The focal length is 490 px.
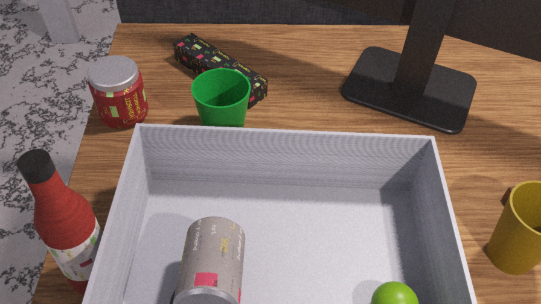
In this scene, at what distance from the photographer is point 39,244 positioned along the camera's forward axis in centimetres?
149.3

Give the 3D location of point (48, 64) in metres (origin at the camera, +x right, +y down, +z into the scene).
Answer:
(-0.941, -0.372, 2.056)

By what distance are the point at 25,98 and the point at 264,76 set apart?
139.3 centimetres

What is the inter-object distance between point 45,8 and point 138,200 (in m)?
1.689

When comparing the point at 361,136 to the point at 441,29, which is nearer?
the point at 361,136

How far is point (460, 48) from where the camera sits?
978mm

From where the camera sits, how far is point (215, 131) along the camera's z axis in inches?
25.62

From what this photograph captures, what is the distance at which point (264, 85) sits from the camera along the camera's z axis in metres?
0.841

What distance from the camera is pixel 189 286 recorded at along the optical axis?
52.1cm

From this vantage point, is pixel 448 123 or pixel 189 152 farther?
pixel 448 123

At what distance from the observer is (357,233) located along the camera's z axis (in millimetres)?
684

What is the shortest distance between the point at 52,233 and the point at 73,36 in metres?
1.834

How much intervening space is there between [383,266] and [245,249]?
0.188 m

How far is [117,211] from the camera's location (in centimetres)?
57.0

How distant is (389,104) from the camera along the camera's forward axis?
33.46 inches

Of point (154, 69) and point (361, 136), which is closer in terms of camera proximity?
point (361, 136)

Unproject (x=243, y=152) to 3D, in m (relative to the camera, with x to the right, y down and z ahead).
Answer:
(-0.038, 0.000, 0.681)
